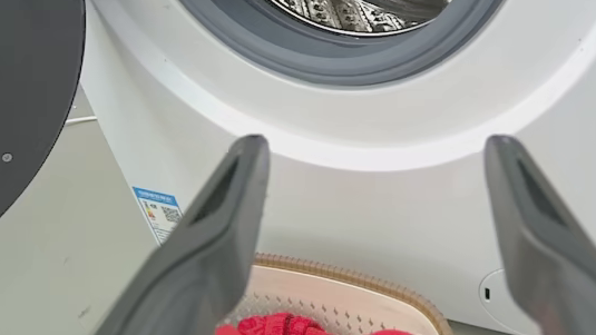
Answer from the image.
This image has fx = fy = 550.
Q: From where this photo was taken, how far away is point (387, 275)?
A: 23.7 in.
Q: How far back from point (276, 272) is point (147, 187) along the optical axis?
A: 5.3 in.
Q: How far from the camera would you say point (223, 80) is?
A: 21.8 in.
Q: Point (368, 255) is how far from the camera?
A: 23.4 in.
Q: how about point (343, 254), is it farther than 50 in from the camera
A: No.
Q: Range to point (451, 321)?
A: 25.4 in.
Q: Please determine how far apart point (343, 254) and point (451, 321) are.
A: 6.3 in.
